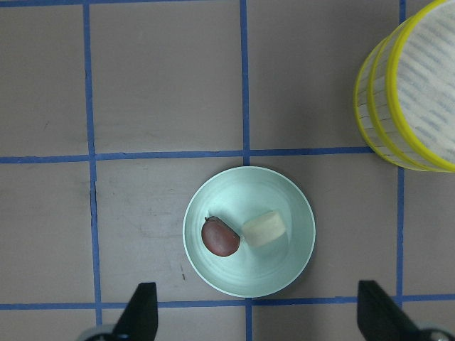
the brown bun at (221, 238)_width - 6.1cm
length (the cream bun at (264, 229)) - 6.1cm
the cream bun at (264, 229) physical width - 4.1cm
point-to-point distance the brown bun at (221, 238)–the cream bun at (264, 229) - 6.4cm
